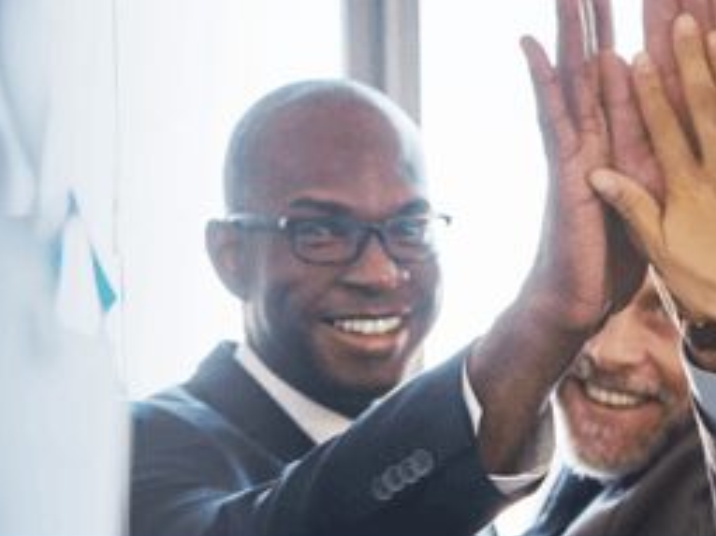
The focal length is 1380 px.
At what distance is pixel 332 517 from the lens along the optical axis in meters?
1.53

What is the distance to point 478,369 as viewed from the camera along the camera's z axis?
1.48 metres

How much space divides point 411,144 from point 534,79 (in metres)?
0.15

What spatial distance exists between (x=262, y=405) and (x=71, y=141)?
39 centimetres

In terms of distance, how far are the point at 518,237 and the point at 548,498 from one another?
0.29m

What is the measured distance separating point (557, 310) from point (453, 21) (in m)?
0.35

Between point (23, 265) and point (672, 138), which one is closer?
point (672, 138)

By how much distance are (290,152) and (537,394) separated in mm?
382

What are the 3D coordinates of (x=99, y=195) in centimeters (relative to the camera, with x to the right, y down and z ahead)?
(-29, -8, 163)

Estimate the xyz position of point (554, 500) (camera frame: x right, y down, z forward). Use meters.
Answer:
(0.21, 0.25, 1.48)

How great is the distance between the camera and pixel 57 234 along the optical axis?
1649 mm

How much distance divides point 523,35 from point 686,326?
364mm

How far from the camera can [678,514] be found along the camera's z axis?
1440 millimetres

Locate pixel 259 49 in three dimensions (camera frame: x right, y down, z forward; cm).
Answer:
(-11, -25, 159)

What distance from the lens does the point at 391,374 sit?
5.01ft

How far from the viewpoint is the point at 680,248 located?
1.40 m

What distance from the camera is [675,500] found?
144cm

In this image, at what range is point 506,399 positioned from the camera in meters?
1.47

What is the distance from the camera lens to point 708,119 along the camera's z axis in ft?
4.62
